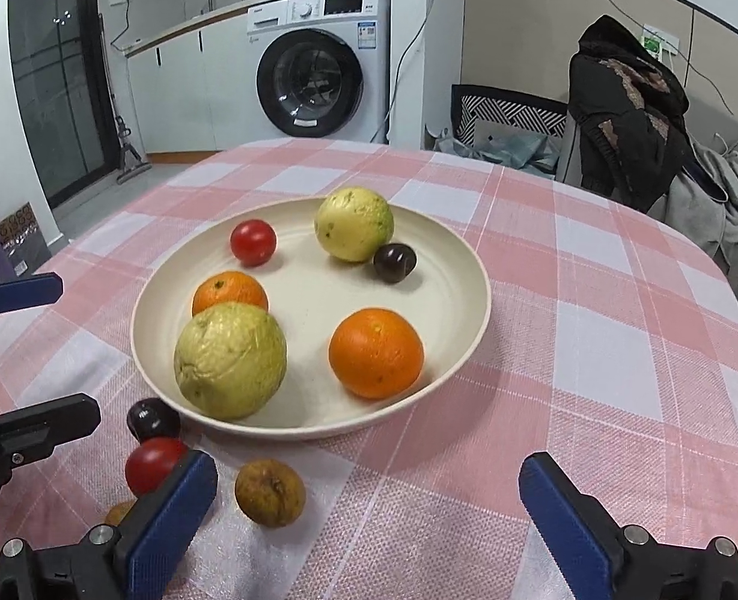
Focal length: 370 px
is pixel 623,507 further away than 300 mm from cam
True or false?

False.

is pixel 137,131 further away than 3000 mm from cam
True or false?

False.

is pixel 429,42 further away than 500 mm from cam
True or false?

True.

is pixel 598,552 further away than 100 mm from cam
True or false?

False.

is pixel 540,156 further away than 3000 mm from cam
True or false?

False.

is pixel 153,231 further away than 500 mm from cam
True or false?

False.

